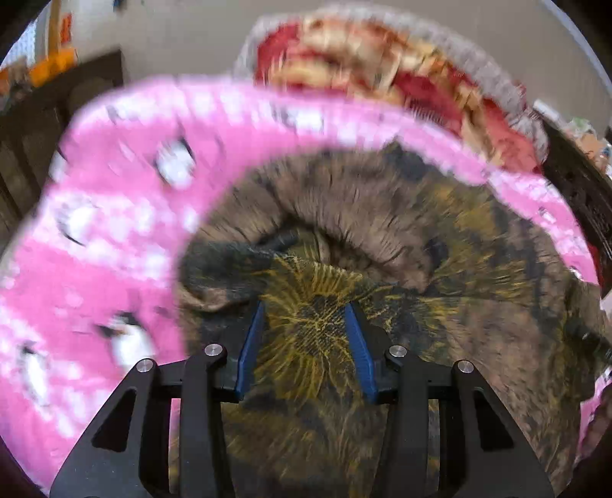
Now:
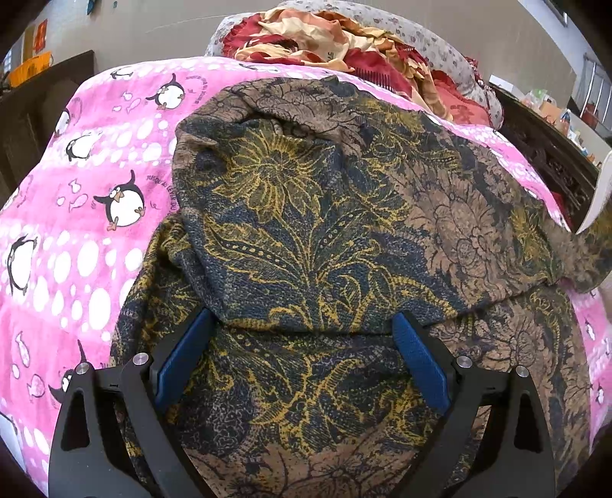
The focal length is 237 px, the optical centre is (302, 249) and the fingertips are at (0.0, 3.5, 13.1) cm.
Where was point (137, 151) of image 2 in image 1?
[138, 256]
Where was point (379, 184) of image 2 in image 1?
[435, 341]
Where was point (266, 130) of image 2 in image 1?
[306, 254]
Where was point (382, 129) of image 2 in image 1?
[451, 243]
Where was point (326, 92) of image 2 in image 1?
[388, 175]
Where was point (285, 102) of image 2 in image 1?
[333, 199]
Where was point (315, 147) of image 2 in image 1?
[377, 289]
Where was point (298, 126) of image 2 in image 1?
[352, 250]
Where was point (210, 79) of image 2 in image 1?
[230, 144]
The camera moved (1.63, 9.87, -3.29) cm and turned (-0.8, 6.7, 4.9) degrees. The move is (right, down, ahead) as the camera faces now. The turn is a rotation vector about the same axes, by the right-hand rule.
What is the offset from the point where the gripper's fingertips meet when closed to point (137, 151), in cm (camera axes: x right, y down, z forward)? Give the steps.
In image 1: (138, 256)
Lens distortion: too large to triangulate
Depth by eye ≈ 15.2 cm
Right of the camera ≈ -14.1 cm
Down from the camera ≈ -8.3 cm
From the fingertips = (right, down, depth) - fingertips = (-14.1, -8.3, 15.2) - (0.0, 3.5, 13.1) = (-14.1, -11.8, 2.1) cm
Would the fingertips close on that exact spot? no
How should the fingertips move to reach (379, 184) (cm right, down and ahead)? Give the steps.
In image 1: (435, 341)
Lens distortion: too large to triangulate
Depth by eye ≈ 16.2 cm
Right of the camera ≈ 5.6 cm
Down from the camera ≈ -4.8 cm
From the fingertips = (right, down, depth) - fingertips = (5.6, -4.8, 16.2) - (0.0, 3.5, 13.1) = (5.6, -8.3, 3.1) cm
Would the fingertips close on that exact spot? no
